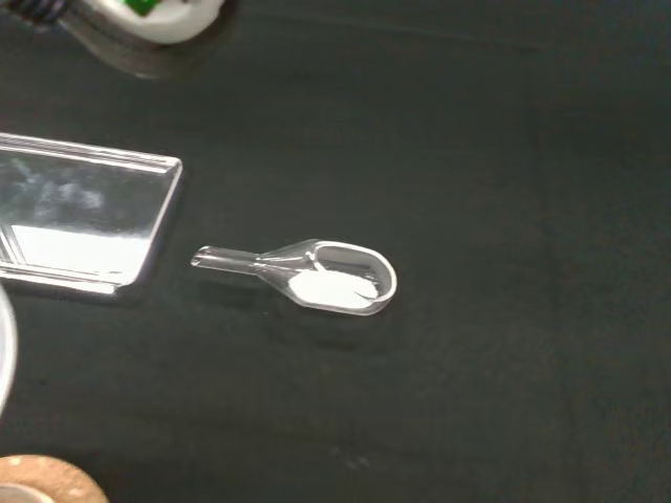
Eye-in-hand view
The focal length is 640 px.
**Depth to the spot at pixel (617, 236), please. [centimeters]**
around 39.1 centimeters

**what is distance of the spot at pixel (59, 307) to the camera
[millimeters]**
around 324 millimeters

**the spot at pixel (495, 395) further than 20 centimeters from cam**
yes

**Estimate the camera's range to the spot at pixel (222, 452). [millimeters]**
around 284 millimeters

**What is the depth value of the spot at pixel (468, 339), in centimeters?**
around 33.4 centimeters

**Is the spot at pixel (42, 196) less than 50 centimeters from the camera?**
yes

